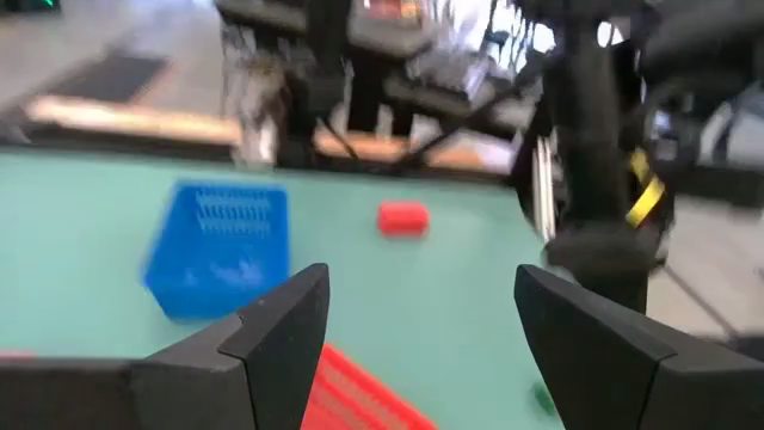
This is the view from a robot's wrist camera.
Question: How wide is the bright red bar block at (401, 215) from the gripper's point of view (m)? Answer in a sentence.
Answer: My estimate is 0.043 m.

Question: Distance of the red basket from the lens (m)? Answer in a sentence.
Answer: It's 0.274 m away.

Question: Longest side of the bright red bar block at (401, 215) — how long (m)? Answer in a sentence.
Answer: It's about 0.066 m long.

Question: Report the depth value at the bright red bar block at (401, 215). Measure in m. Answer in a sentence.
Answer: It's 0.484 m away.

